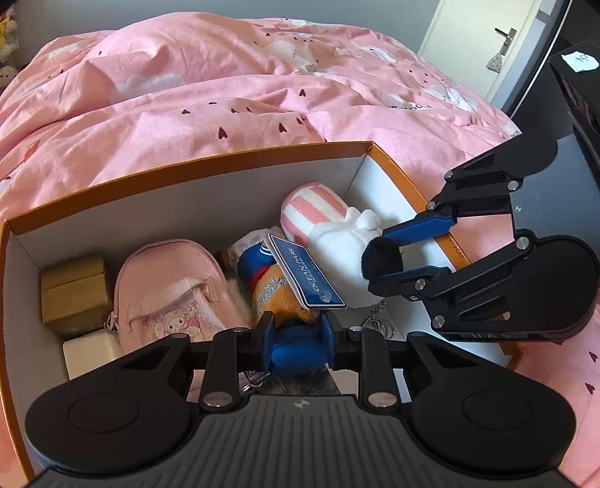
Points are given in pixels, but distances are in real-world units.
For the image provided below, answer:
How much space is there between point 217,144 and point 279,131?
8.0 cm

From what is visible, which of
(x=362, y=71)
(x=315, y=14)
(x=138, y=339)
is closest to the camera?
(x=138, y=339)

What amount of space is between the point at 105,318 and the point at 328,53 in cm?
81.9

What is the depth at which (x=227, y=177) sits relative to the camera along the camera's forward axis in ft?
0.607

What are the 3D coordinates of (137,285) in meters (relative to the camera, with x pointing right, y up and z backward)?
(-0.112, -0.024, -0.168)

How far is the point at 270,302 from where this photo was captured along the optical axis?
0.562 ft

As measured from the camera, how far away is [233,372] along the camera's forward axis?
2.88 inches

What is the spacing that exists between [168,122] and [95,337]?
24.0 cm

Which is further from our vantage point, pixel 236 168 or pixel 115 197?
pixel 236 168

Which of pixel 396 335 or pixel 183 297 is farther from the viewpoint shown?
pixel 396 335

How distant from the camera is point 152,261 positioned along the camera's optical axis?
0.599ft

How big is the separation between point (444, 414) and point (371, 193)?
0.733 ft

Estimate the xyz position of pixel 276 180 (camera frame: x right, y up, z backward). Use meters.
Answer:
(-0.019, 0.055, -0.213)

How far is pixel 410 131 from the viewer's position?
30.0 centimetres

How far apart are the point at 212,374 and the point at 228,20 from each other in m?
0.682

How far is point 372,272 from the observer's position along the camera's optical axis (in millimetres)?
185

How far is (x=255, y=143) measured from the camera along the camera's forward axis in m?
0.299

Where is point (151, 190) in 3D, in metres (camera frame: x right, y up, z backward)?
(-0.095, 0.038, -0.158)

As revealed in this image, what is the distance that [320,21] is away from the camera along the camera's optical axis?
1.486 meters

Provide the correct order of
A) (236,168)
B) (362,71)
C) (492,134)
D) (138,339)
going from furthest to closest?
(362,71)
(492,134)
(236,168)
(138,339)

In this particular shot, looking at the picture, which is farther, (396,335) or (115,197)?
(396,335)

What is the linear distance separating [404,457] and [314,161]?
207 millimetres

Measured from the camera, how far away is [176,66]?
0.372 metres
